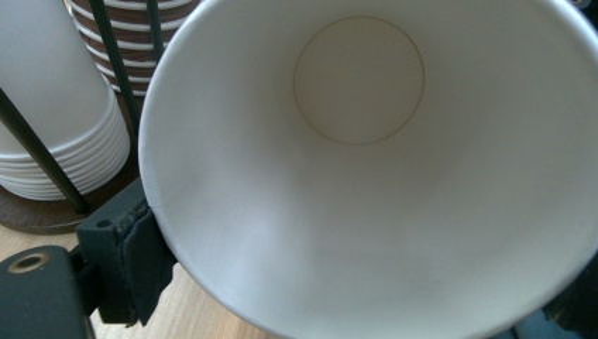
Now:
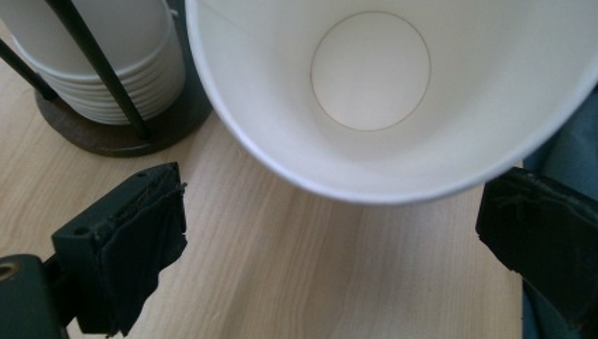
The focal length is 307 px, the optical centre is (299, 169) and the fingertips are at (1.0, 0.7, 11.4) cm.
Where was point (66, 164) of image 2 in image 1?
out of view
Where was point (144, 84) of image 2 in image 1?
[82, 159]
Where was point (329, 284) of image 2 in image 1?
out of view
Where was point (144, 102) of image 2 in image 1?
[82, 176]
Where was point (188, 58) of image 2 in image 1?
[132, 130]
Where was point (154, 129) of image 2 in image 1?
[93, 202]
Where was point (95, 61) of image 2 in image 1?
[25, 140]
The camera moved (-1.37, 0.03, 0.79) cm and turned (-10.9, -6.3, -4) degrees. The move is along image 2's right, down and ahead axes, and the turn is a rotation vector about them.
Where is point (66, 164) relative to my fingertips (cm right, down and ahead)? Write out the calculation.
Same point in image 1: out of view, so can't triangulate
Depth by eye ≈ 18.6 cm
Right of the camera = (x - centre x) * depth / focal length = (66 - 299) * 18.6 / 307 = -14.1 cm
Down from the camera = (y - centre y) * depth / focal length = (164 - 169) * 18.6 / 307 = -0.3 cm
From the fingertips = (right, down, depth) - fingertips = (-14.1, -0.3, 18.6) - (1.0, 0.7, 11.4) = (-15.1, -1.0, 7.2) cm
Between the fingers? no
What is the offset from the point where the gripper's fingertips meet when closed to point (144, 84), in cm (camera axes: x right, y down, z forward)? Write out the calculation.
Same point in image 1: (82, 159)
Lens distortion: small
Without the rotation = (82, 159) rotated by (10.9, 6.3, 4) degrees = (127, 89)
Parallax in x = 127 - 144 = -17 px
Pixels from centre = 127 - 299 = -172 px
Depth = (focal length * move right - pixels from centre * move ahead) / parallax = (307 * (-1.37) - (-172) * 0.79) / (-17) = (-420.59 - (-135.88)) / (-17) = -284.71 / (-17) = 16.7 cm
Right of the camera = (x - centre x) * depth / focal length = (144 - 299) * 16.7 / 307 = -8.4 cm
Down from the camera = (y - centre y) * depth / focal length = (84 - 169) * 16.7 / 307 = -4.6 cm
From the fingertips = (right, down, depth) - fingertips = (-8.4, -4.6, 16.7) - (1.0, 0.7, 11.4) = (-9.4, -5.3, 5.3) cm
Between the fingers? no
